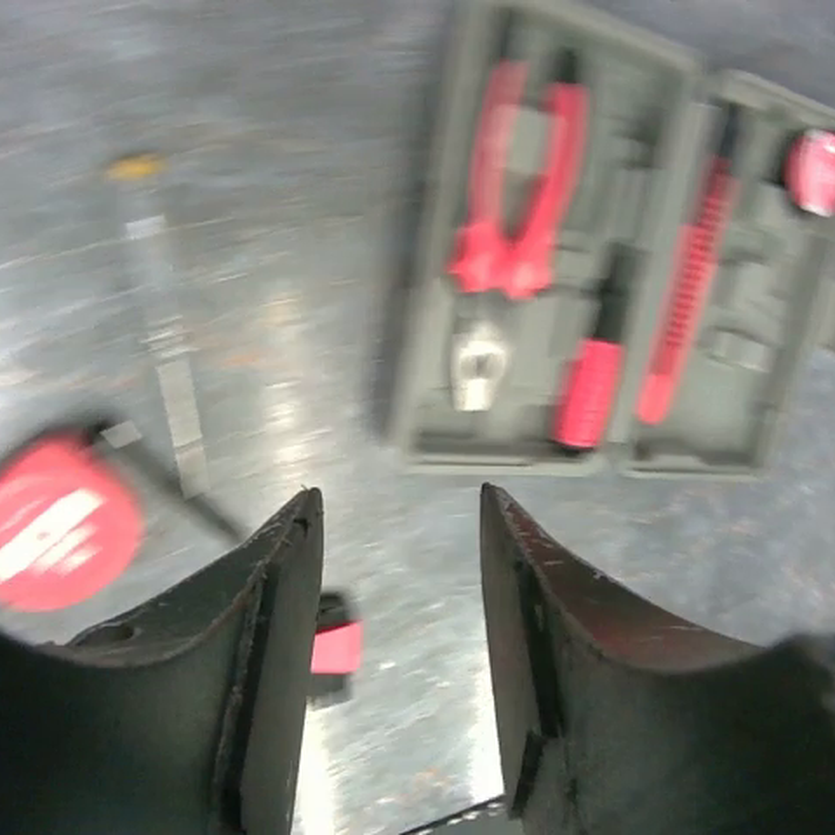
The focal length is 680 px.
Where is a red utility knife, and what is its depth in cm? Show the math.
Pixel: (698, 256)
Edge pixels: (653, 423), (737, 107)
Apparent size = sqrt((737 - 653)^2 + (423 - 107)^2) = 327 px
True size ≈ 16.0 cm
Depth = focal length * true size / apparent size = 680 * 16.0 / 327 = 33.3 cm
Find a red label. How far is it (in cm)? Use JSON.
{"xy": [53, 531], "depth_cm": 25.0}
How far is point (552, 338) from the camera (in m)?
0.32
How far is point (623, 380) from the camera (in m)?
0.34
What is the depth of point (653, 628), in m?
0.07
